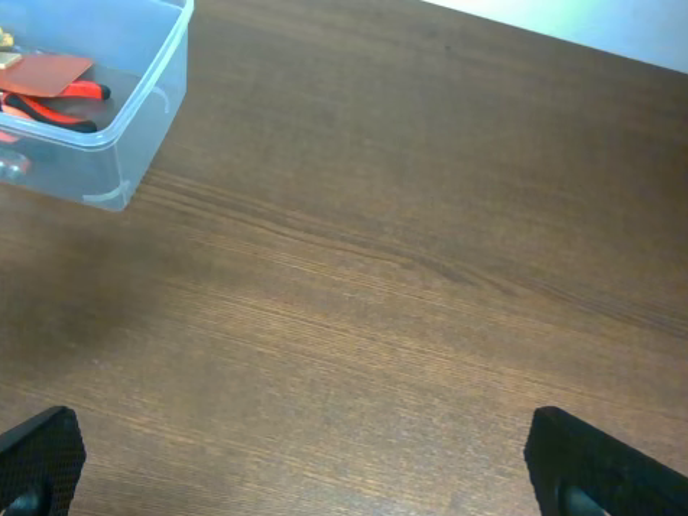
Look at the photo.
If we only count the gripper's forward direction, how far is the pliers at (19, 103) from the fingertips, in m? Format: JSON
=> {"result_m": 0.341}
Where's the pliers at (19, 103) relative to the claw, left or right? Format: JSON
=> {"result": "left"}
